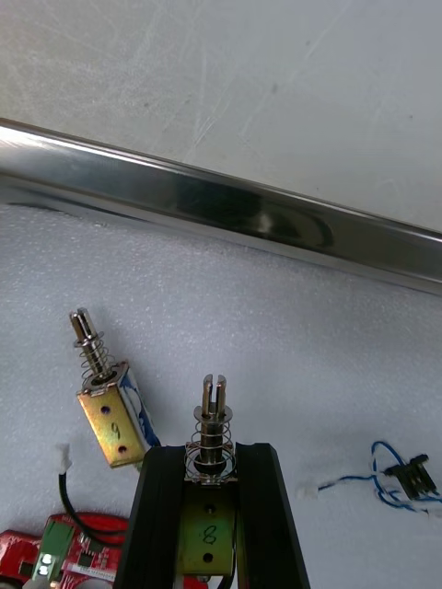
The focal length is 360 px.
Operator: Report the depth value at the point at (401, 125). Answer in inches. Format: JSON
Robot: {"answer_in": 4}
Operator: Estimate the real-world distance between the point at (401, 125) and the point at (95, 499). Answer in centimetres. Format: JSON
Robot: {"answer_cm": 17}
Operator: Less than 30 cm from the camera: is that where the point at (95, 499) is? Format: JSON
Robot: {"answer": true}
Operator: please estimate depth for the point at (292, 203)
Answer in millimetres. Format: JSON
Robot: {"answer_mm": 82}
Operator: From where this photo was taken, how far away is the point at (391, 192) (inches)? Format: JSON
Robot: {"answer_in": 4}
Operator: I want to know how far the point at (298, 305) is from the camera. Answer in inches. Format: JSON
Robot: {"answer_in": 5}
